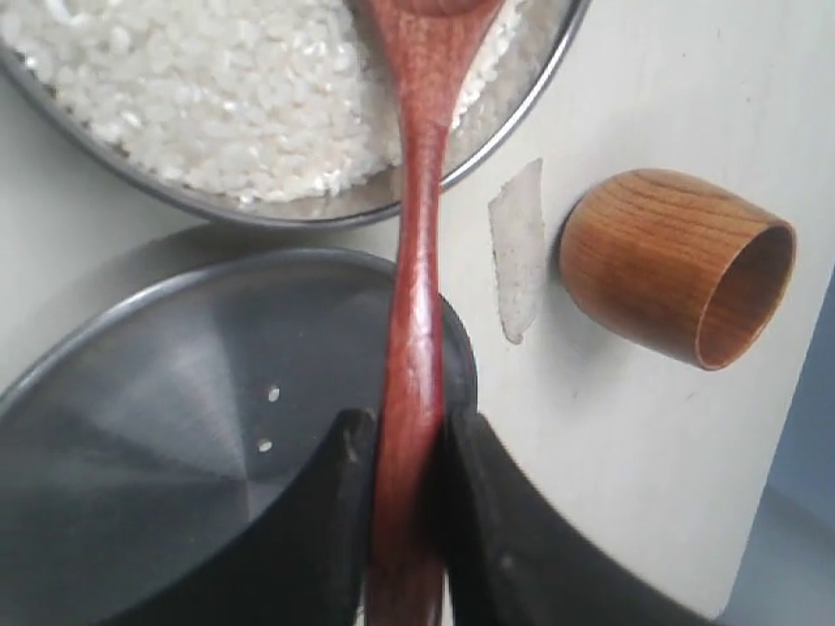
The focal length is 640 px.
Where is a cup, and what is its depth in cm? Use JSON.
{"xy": [671, 261], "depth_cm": 24.5}
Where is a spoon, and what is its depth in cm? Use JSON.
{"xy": [431, 38], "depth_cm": 12.9}
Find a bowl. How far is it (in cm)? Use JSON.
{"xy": [549, 25], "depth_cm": 16.0}
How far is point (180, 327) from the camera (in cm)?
19.7
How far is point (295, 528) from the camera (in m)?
0.078
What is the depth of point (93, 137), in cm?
11.1
